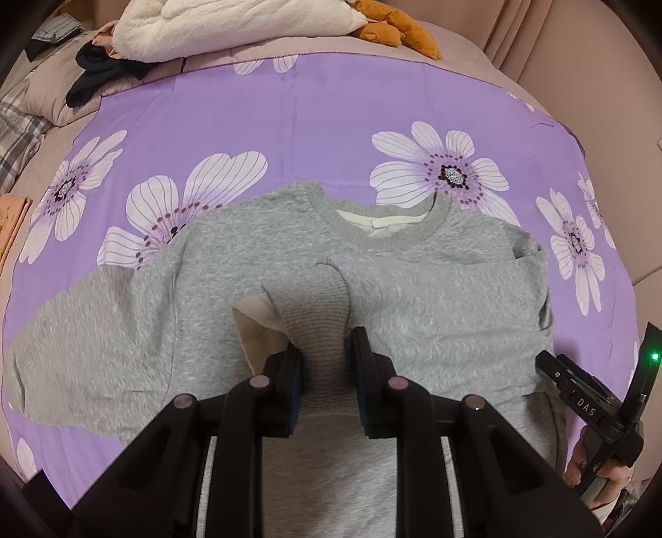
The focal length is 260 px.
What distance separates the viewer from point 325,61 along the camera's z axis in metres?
0.341

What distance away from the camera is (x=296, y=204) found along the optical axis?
22.8 cm

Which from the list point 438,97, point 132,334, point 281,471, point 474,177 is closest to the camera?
point 281,471

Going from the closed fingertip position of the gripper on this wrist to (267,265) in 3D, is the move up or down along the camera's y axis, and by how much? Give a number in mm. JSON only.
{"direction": "up", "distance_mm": 39}

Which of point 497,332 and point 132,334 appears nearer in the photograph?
point 132,334

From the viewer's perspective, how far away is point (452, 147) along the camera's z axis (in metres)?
0.333

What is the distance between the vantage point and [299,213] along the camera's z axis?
0.226m

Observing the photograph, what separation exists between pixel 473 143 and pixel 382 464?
465 millimetres

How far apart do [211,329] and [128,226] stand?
155 millimetres

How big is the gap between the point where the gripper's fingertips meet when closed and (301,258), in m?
0.095

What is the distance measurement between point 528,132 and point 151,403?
755mm

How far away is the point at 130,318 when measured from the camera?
161 millimetres

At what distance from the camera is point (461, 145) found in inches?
13.44

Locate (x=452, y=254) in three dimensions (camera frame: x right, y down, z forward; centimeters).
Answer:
(11.8, -1.6, 23.1)

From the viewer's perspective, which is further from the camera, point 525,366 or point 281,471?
point 525,366

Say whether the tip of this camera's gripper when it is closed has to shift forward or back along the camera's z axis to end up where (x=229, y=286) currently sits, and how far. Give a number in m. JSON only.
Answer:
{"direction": "forward", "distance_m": 0.061}

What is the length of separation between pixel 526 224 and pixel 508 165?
0.451 ft

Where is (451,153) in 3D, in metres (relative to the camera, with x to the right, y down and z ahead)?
(0.180, -0.176, 0.325)

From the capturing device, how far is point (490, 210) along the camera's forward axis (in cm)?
28.2

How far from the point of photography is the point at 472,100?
0.367 m

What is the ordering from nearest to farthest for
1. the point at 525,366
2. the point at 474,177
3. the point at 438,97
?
the point at 525,366 < the point at 474,177 < the point at 438,97

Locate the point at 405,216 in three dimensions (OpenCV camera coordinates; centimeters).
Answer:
(7.5, -5.6, 25.0)

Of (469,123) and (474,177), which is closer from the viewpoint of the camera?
(474,177)

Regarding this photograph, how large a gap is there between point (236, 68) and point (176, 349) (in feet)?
1.550

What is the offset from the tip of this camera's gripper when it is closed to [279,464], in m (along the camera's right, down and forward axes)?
(-0.036, 0.101, 0.007)

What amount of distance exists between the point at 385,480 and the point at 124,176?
42.2 centimetres

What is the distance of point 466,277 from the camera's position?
0.217 meters
